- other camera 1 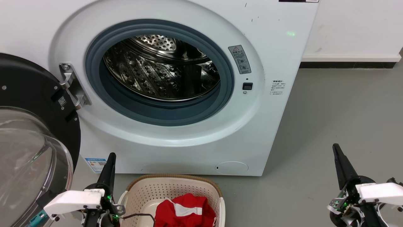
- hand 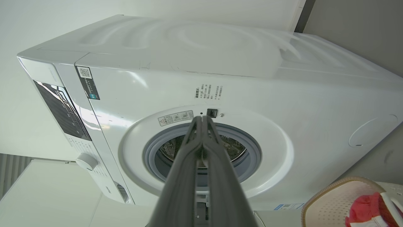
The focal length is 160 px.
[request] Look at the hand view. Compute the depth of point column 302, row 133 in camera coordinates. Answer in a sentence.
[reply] Seen from the camera, point column 302, row 133 lies at a depth of 13.9 inches.
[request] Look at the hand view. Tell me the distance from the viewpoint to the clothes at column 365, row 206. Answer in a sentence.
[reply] The clothes at column 365, row 206 has a depth from the camera of 13.4 inches.
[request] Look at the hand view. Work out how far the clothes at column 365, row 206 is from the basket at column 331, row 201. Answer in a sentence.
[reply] The vector from the clothes at column 365, row 206 to the basket at column 331, row 201 has a length of 4.3 inches.
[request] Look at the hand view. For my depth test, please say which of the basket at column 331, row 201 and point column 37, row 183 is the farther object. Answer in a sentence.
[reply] Out of the basket at column 331, row 201 and point column 37, row 183, the one further from the camera is point column 37, row 183.
